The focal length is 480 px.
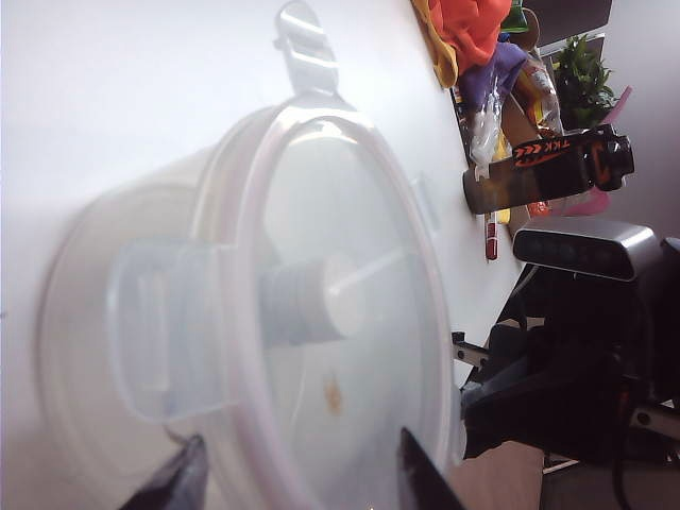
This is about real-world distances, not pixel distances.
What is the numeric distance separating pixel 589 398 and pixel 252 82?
0.248m

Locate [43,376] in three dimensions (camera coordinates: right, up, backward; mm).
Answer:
(-91, -36, -145)

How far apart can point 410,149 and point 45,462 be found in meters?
0.438

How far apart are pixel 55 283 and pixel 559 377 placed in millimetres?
228

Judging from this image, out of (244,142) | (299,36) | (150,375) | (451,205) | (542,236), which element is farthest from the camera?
(451,205)

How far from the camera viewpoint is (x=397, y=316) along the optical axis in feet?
0.744

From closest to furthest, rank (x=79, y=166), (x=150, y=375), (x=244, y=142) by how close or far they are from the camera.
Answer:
(x=150, y=375) → (x=244, y=142) → (x=79, y=166)

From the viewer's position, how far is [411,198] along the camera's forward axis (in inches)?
8.81

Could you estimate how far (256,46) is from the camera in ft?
0.931

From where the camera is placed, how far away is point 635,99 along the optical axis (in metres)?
2.277

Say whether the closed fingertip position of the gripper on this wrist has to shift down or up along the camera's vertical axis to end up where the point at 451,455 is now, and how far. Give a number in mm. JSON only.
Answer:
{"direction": "down", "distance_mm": 51}

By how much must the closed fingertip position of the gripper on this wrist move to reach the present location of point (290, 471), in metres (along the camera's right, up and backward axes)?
(-0.004, -0.012, -0.017)

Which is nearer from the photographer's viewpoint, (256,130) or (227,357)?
(227,357)

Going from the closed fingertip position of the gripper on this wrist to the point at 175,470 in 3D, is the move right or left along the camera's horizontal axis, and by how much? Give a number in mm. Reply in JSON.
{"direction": "left", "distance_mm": 21}

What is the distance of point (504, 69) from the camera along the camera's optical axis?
0.784 meters

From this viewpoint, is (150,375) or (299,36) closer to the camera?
(150,375)

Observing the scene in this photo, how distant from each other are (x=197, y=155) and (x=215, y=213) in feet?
0.378

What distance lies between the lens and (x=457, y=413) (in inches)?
9.48

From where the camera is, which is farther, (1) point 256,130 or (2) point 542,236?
(2) point 542,236

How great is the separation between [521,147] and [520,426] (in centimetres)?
48.3

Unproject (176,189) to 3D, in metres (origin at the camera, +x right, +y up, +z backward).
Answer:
(-0.071, 0.027, -0.198)

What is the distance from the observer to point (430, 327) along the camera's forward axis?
0.233 metres

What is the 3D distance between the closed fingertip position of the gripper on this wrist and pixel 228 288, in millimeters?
38

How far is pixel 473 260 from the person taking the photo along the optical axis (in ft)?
2.226

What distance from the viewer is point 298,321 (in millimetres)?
177

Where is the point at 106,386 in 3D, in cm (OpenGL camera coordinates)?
(-7.9, -4.2, -15.8)

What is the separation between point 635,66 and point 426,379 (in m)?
2.542
